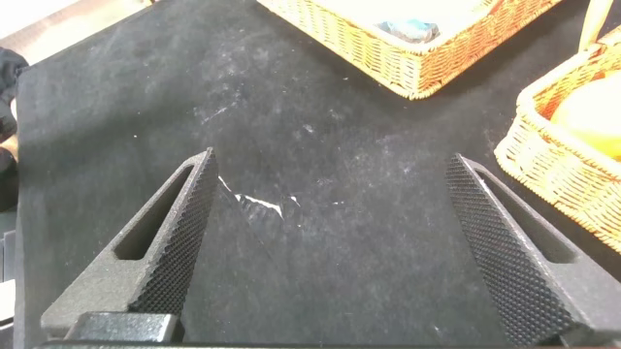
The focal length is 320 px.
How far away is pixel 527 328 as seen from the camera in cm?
7.9

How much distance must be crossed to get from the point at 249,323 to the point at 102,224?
21.2 cm

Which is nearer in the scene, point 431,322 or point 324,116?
point 431,322

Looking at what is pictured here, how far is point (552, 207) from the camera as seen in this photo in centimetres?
25.8

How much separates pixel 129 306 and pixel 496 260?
9.9 centimetres

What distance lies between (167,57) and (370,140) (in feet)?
1.237

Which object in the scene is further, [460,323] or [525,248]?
[460,323]

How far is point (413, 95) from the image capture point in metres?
0.353

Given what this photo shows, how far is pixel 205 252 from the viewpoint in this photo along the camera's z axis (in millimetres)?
304

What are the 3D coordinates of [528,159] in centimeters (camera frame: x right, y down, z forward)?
(18.3, -1.5, 26.0)

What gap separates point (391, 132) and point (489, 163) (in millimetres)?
99

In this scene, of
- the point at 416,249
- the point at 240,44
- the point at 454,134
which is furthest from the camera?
the point at 240,44

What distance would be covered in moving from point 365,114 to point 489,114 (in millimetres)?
127

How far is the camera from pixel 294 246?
11.37 inches

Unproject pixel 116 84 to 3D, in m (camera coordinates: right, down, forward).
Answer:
(-0.303, -0.147, 0.495)

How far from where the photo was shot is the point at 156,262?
78 mm

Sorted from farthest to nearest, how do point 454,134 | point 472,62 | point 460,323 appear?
point 472,62 > point 454,134 > point 460,323

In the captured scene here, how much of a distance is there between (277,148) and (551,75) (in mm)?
259

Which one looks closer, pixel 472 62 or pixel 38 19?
pixel 472 62

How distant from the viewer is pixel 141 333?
62mm

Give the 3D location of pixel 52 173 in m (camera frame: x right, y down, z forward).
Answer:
(-0.338, -0.006, 0.412)

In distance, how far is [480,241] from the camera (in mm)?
103

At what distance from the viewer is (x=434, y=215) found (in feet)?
0.910
